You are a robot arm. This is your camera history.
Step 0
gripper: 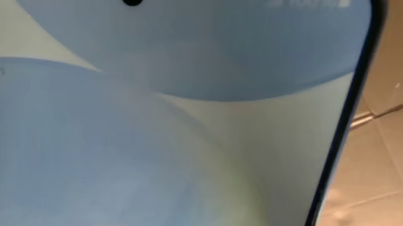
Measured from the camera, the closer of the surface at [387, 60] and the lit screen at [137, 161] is the lit screen at [137, 161].
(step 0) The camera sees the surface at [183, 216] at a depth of 8 cm.
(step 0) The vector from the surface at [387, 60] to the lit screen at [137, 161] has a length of 96 cm.
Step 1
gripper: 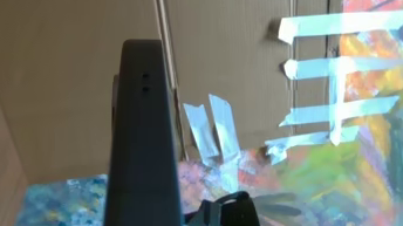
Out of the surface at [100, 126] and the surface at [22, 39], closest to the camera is the surface at [22, 39].
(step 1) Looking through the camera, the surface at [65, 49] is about 87 cm away.
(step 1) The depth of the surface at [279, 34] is 96 cm.
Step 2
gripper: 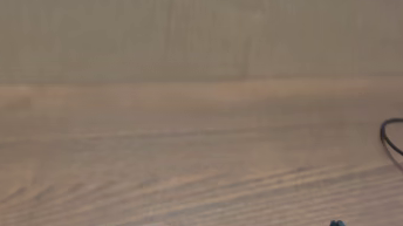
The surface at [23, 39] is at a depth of 55 cm.
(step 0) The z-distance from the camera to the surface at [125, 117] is 6 cm.
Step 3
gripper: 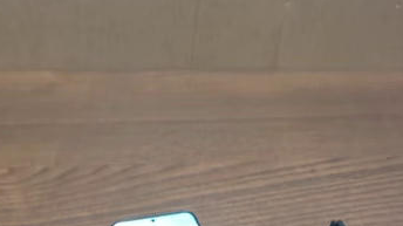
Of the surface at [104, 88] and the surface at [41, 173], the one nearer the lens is the surface at [41, 173].
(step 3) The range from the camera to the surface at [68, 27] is 56 cm.
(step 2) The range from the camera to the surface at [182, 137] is 50 cm.
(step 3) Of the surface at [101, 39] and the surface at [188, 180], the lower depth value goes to the surface at [188, 180].
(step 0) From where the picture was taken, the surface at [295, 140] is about 7 cm away.
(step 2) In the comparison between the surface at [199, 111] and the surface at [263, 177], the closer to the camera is the surface at [263, 177].
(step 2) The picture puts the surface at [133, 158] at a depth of 45 cm.
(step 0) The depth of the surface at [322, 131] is 7 cm.
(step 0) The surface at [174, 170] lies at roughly 7 cm from the camera.
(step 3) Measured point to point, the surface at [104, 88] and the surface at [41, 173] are 21 cm apart.
